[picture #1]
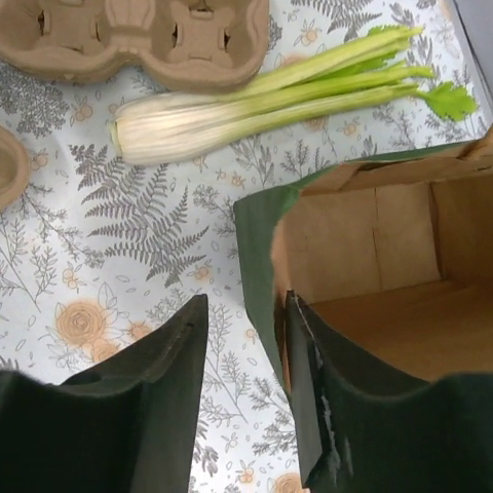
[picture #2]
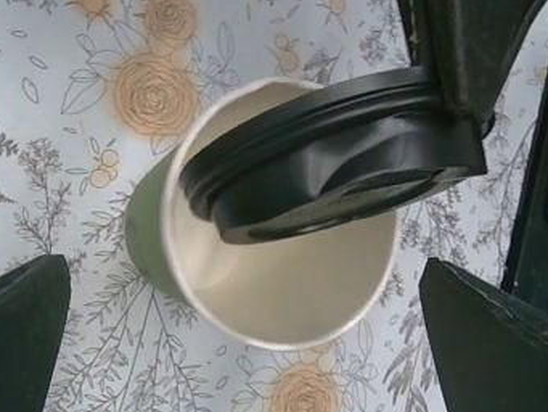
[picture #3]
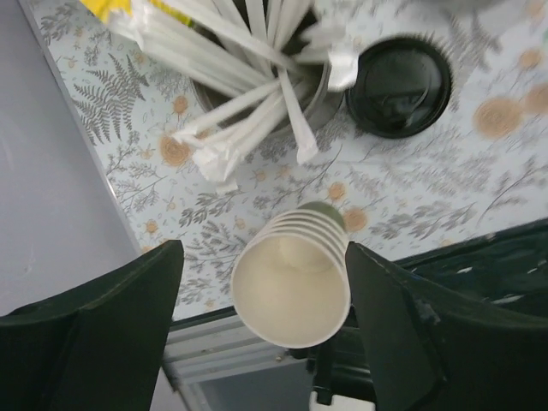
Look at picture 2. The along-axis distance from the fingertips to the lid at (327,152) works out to 21mm.
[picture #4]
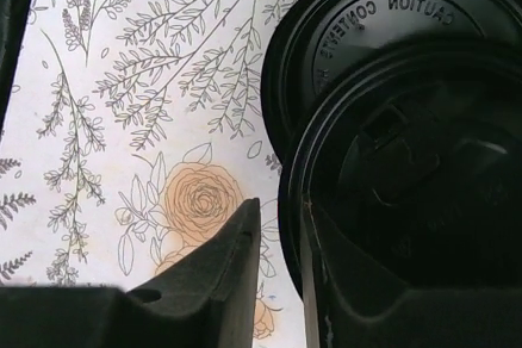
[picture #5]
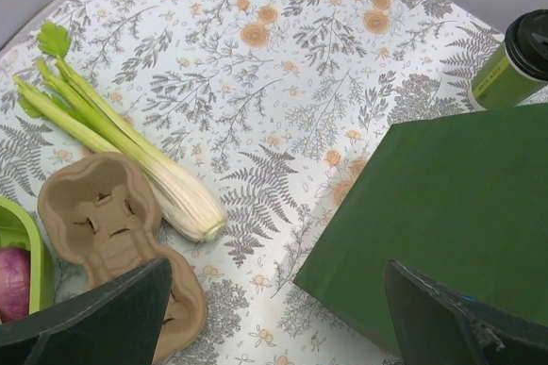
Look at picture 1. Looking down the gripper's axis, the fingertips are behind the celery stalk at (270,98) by 256mm.
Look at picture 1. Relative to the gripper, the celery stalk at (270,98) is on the right.
